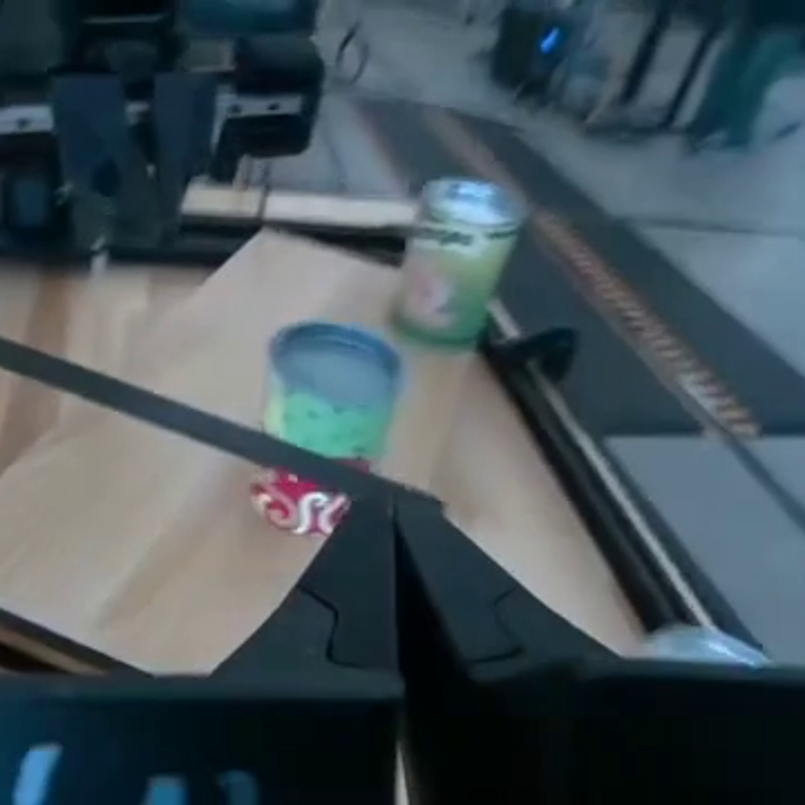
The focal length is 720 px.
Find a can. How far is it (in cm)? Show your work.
Pixel: (468, 215)
Edges: (427, 341), (480, 182)
Apparent size = sqrt((480 - 427)^2 + (341 - 182)^2) = 168 px
Real size: about 11.8 cm
Distance = focal length * real size / apparent size = 720 * 11.8 / 168 = 50.6 cm
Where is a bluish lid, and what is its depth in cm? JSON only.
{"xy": [334, 361], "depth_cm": 34.2}
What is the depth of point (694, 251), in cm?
325.1
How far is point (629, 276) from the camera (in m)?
2.94
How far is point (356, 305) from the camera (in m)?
0.55
